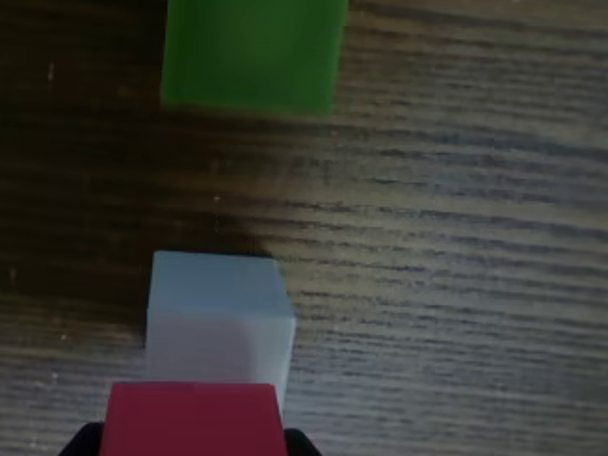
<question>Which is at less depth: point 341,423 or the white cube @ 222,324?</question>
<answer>The white cube @ 222,324.</answer>
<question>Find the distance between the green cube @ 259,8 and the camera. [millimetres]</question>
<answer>86 millimetres.</answer>
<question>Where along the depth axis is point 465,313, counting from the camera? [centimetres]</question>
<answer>14.1 centimetres.</answer>
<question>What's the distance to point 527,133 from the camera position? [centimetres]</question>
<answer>12.9 centimetres.</answer>
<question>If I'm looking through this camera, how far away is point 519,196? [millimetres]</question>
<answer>134 millimetres.</answer>
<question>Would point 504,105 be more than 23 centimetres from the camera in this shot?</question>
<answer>No.</answer>
